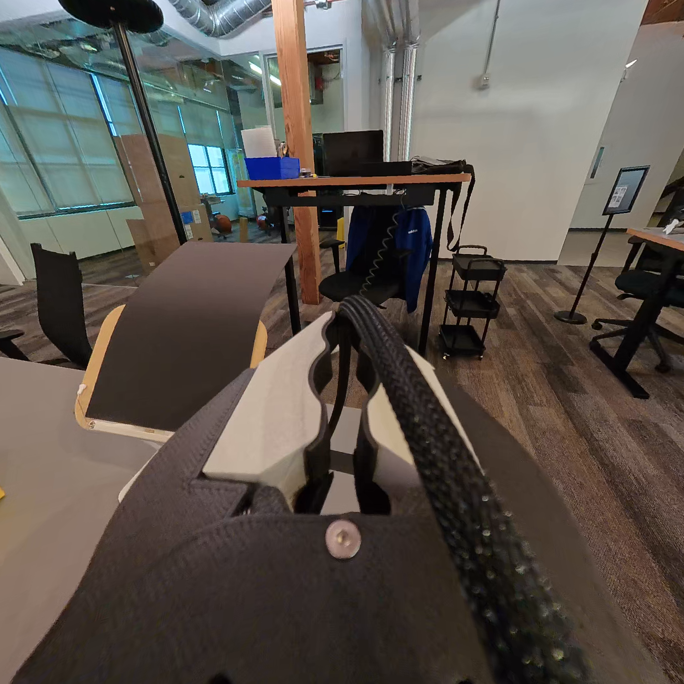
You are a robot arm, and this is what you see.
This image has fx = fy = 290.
1. Tell me the distance between the camera and the surface at <160, 354>. Reply in plain English.
The depth of the surface at <160, 354> is 0.51 meters.
2. What's the z-distance of the surface at <18, 97> from the camera? Reply in plain English.
In this image, the depth of the surface at <18, 97> is roughly 3.89 meters.
3. how about the surface at <333, 0>, is it farther than 6 meters from the camera
No.
